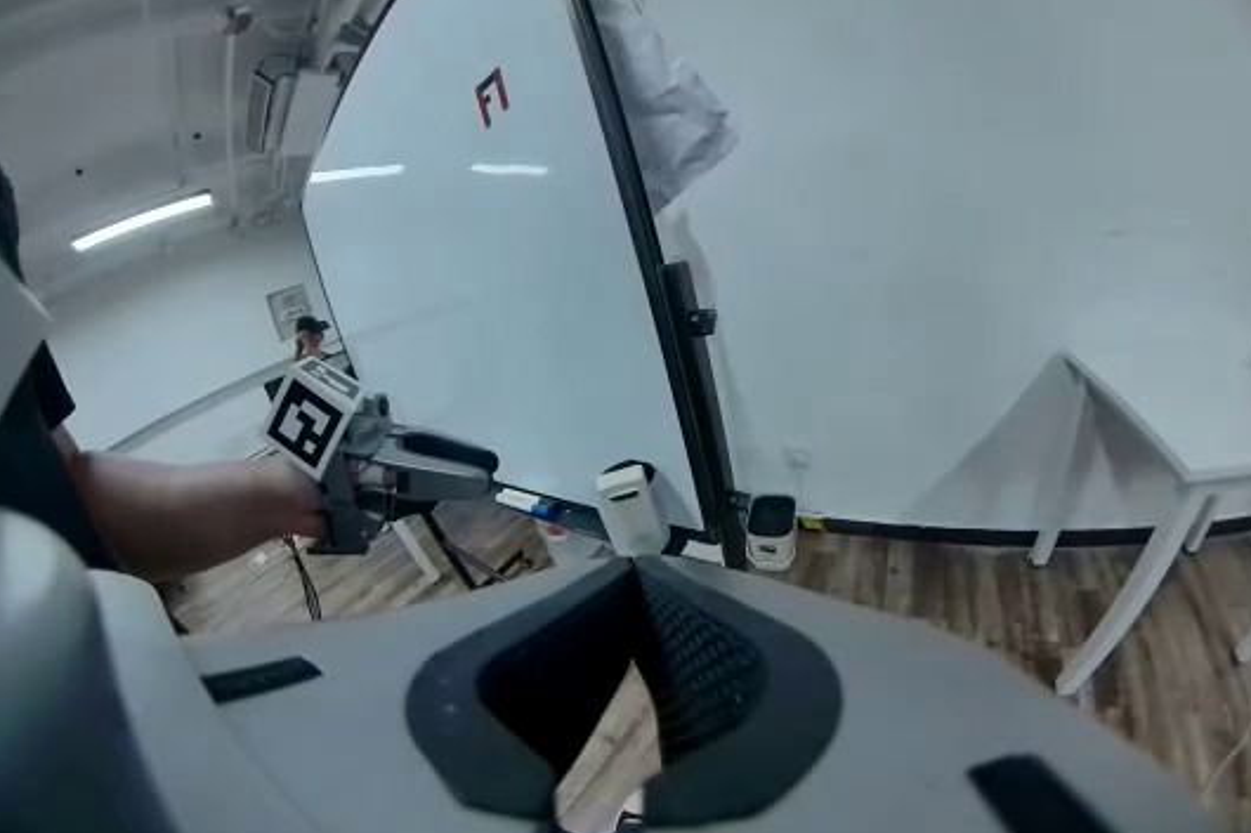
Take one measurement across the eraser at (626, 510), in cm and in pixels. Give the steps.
True size ≈ 7.2 cm
Endpoints: (599, 516), (659, 503)
Size in pixels = √((659 − 599)² + (516 − 503)²) = 61 px
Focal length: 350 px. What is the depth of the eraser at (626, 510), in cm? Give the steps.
Depth = focal length × true size / size in pixels = 350 × 7.2 / 61 = 41.3 cm
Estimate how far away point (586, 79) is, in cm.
26.8
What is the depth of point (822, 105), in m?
0.77
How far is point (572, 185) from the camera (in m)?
0.33
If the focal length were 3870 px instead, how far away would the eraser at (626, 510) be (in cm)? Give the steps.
Depth = focal length × true size / size in pixels = 3870 × 7.2 / 61 = 456.8 cm
